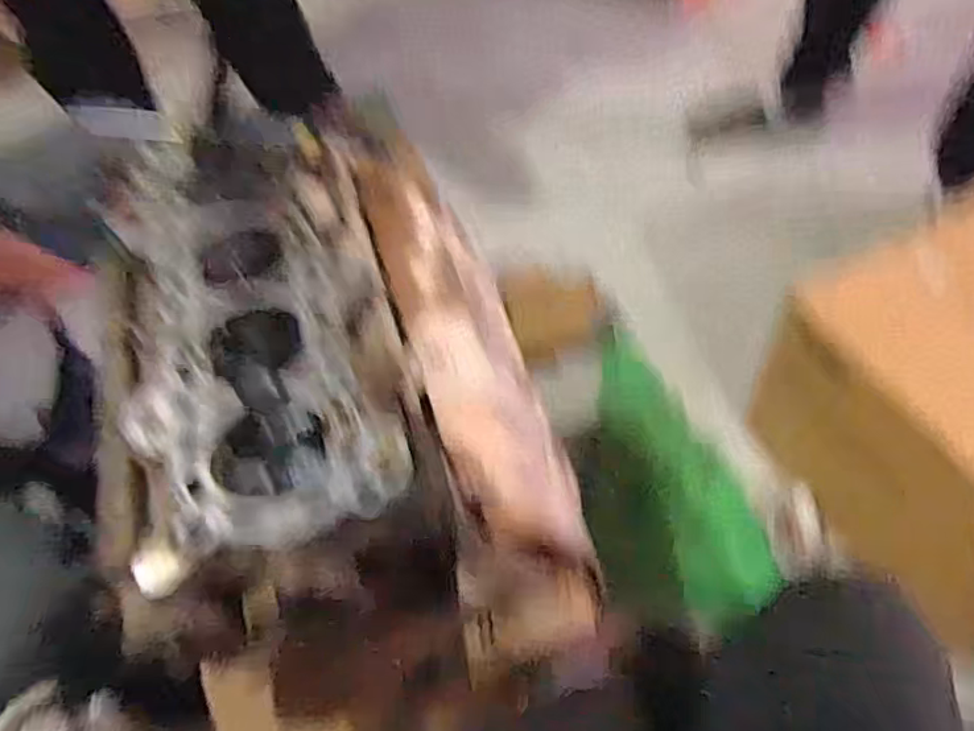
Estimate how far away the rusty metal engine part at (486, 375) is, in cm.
51.9
